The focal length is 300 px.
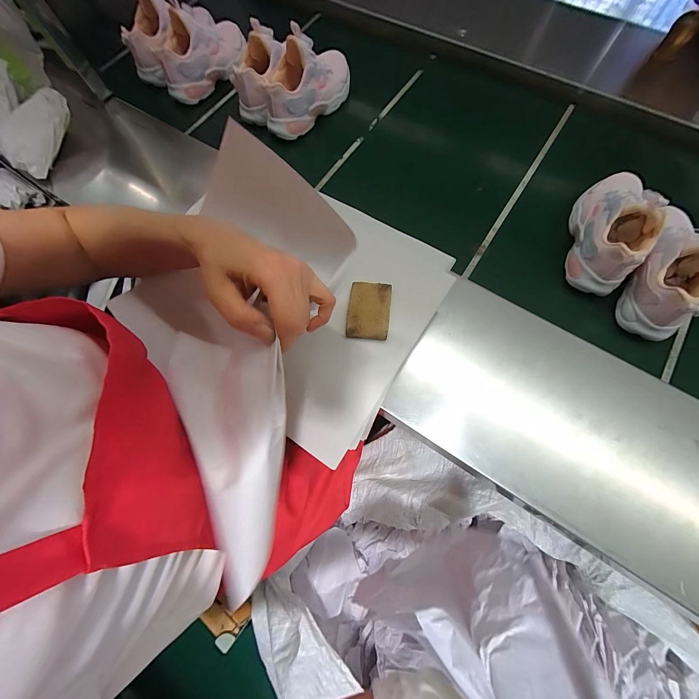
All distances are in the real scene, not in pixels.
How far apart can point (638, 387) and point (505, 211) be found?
13.14 inches

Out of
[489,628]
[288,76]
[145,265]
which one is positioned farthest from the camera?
[288,76]

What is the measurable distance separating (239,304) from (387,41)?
892 millimetres

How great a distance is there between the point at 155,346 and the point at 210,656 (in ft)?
1.667

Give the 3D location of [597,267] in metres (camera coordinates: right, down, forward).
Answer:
(0.351, -0.116, 0.423)

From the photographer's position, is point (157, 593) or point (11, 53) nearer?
point (157, 593)

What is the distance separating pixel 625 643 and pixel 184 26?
1.199 meters

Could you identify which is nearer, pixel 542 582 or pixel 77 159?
pixel 542 582

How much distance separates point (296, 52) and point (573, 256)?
0.584m

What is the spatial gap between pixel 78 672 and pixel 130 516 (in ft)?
0.225

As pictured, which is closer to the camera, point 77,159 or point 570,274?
point 570,274

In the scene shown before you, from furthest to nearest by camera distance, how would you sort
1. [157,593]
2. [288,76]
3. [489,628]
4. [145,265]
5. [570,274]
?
[288,76] → [570,274] → [145,265] → [489,628] → [157,593]

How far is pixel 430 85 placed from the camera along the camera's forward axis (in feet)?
2.573

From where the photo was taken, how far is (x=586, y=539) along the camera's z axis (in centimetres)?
34.7

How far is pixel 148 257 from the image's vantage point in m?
0.313

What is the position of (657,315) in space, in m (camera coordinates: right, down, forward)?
(0.410, -0.045, 0.397)

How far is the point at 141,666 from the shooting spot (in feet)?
0.813

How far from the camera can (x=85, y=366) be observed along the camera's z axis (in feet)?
0.732

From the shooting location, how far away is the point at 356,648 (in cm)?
55.2

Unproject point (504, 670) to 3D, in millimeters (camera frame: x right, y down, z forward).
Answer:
(120, 247, 233)

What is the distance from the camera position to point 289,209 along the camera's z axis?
0.278 meters

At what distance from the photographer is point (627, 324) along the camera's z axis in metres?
0.435

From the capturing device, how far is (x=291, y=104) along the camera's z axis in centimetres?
54.6
